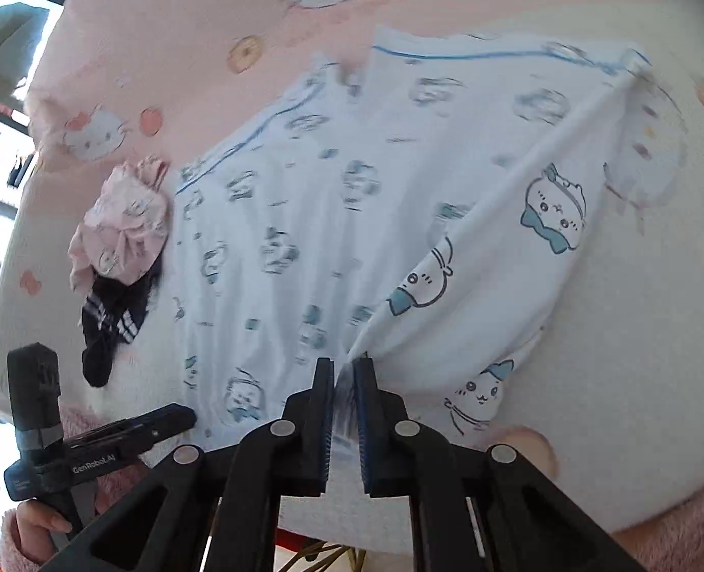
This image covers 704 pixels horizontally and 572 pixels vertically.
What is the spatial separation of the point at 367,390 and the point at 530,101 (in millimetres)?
180

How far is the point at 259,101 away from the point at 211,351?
0.278m

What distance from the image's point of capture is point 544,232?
0.123 m

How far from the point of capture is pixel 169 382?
25.0cm

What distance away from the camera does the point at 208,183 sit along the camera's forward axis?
289 mm

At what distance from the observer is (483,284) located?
0.127 meters

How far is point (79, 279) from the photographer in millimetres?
307

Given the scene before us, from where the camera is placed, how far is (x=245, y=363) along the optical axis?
0.195 metres

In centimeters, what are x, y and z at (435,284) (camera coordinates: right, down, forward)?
(3.5, -0.1, 12.8)

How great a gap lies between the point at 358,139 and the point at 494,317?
0.481 feet

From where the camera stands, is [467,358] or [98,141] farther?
[98,141]

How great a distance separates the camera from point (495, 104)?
15.2 centimetres

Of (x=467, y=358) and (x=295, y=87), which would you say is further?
(x=295, y=87)

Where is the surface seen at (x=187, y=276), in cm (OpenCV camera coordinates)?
(-14.9, -0.9, 25.8)

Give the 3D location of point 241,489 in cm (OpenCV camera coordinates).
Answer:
(-2.4, 4.5, 5.6)

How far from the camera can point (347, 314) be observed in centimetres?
16.3

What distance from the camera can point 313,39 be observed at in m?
0.284

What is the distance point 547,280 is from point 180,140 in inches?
19.86

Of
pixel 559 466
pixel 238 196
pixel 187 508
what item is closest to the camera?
pixel 187 508

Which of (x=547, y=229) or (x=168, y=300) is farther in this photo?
(x=168, y=300)

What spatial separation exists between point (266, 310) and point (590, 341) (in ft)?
0.613

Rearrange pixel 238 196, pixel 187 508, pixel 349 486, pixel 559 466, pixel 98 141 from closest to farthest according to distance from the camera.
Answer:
pixel 187 508 < pixel 559 466 < pixel 349 486 < pixel 238 196 < pixel 98 141
